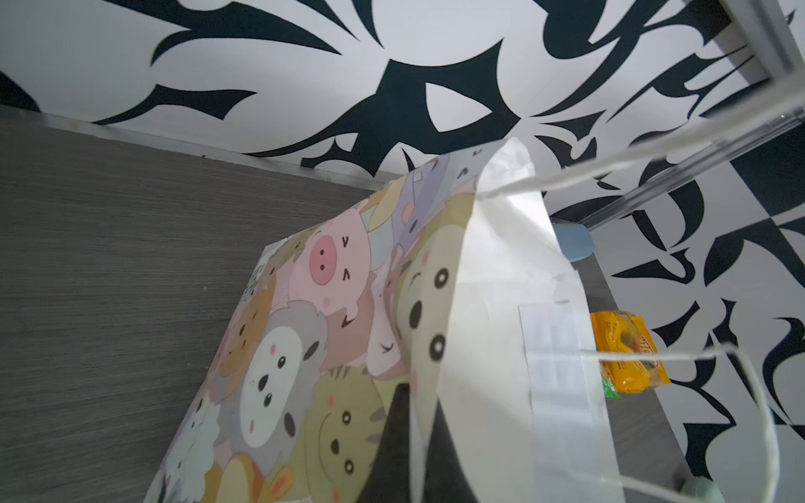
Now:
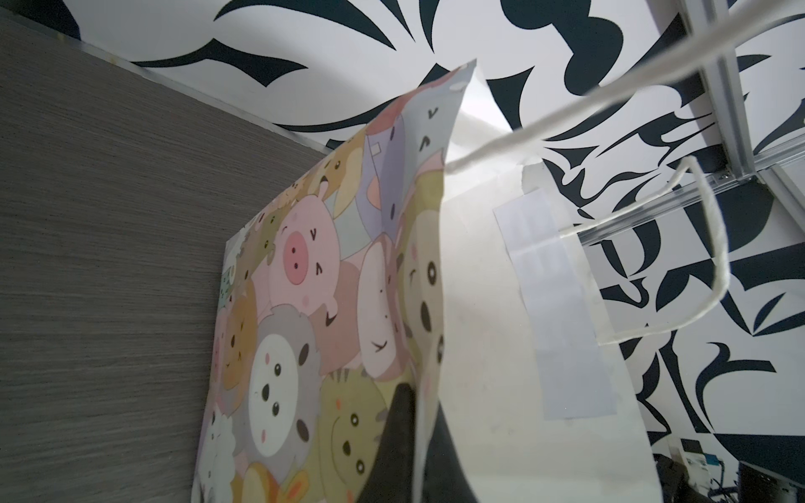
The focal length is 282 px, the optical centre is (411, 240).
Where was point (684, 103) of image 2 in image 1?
[707, 40]
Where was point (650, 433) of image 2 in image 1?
[709, 425]
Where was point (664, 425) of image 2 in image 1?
[726, 416]
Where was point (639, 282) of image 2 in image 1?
[682, 254]
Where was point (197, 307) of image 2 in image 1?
[162, 359]
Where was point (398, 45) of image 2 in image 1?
[342, 49]
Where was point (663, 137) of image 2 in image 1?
[687, 85]
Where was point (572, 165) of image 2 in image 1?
[579, 136]
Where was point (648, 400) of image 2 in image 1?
[704, 388]
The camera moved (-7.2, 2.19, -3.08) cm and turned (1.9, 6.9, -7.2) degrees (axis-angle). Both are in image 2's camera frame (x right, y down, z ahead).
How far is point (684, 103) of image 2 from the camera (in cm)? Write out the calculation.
Same point in image 1: (707, 40)
Lens distortion: small, but non-square pixels can throw off triangulation
Depth by eye ≈ 46.9 cm
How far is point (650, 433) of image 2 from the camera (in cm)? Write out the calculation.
Same point in image 1: (709, 425)
Lens distortion: small, but non-square pixels can throw off triangulation
Depth by eye ≈ 67.4 cm
